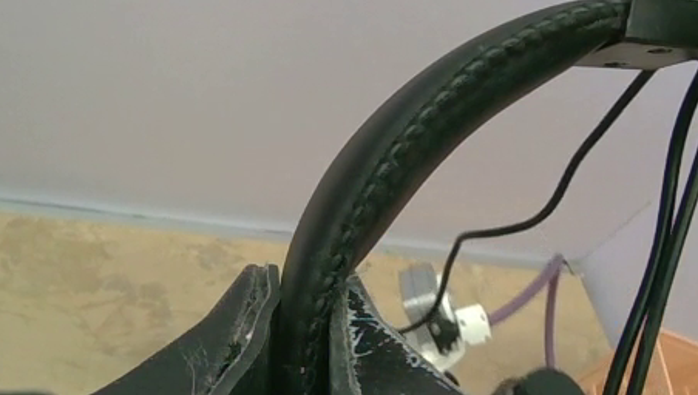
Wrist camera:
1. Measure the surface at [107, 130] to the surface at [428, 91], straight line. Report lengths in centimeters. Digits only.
63.9
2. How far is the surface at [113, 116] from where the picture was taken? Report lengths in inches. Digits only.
26.8
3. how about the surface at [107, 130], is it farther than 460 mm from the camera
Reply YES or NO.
YES
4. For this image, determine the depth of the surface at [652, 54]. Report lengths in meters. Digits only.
0.129
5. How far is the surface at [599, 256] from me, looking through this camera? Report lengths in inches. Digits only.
43.0
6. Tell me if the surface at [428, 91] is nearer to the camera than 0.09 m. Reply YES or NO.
NO
